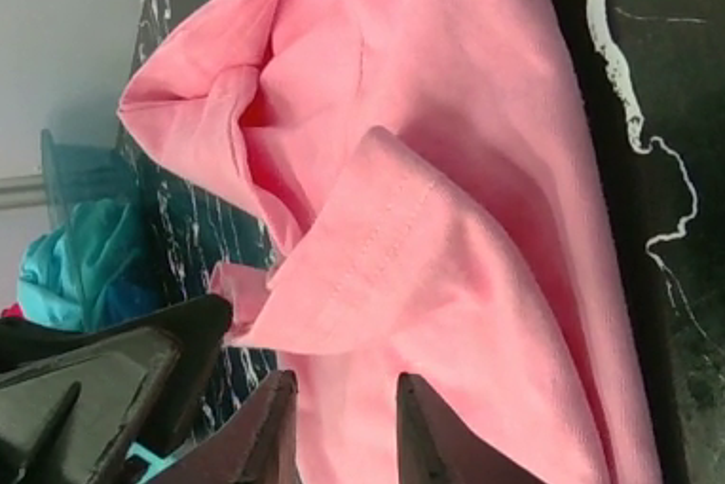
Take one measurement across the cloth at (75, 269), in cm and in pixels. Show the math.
Real span ≈ 12.0 cm
Endpoints: (17, 283), (141, 254)
Span in the image = √((141 - 17)² + (283 - 254)²) = 127 px
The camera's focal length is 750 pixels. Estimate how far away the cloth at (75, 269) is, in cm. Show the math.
Depth = focal length × real span / span in the image = 750 × 12.0 / 127 = 70.9 cm
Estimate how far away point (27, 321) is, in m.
0.33
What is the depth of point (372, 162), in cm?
18.2
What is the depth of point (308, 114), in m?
0.26
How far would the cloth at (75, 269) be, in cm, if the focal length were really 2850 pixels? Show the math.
Depth = focal length × real span / span in the image = 2850 × 12.0 / 127 = 269.3 cm
